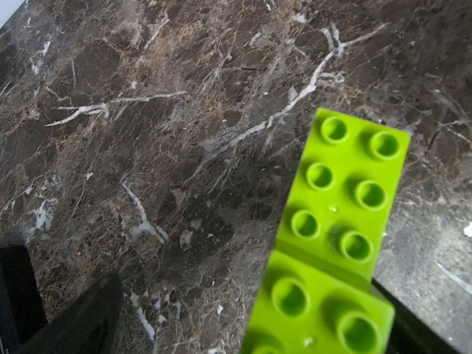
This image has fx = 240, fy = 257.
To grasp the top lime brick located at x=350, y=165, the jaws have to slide right.
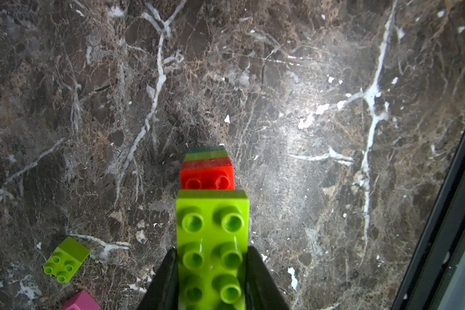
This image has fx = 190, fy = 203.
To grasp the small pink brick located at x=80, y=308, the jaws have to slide left.
